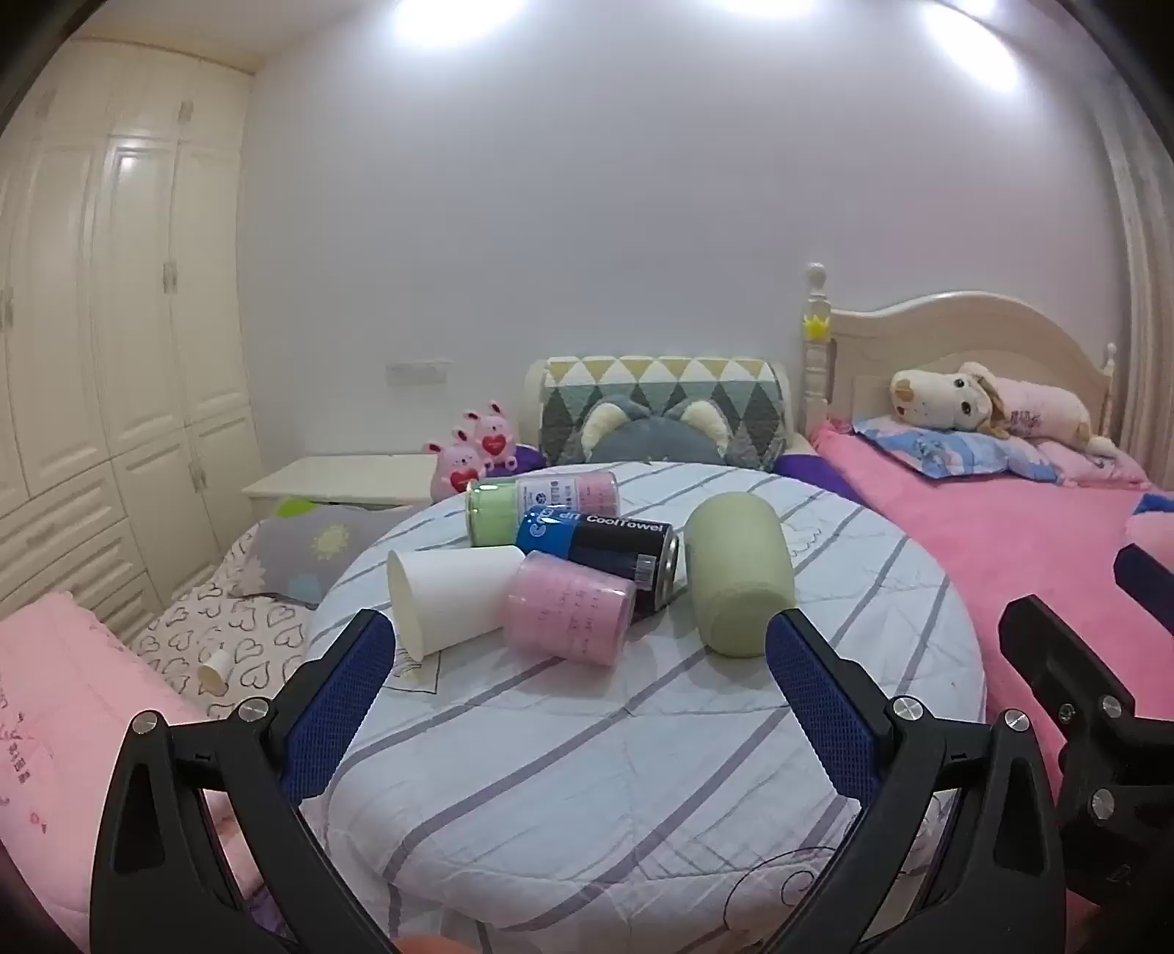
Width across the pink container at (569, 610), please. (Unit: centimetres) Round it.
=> 7 centimetres
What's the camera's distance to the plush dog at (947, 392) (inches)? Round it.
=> 37 inches
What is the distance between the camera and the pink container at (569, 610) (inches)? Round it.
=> 10 inches
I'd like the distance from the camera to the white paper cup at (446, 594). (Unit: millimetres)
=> 258 millimetres
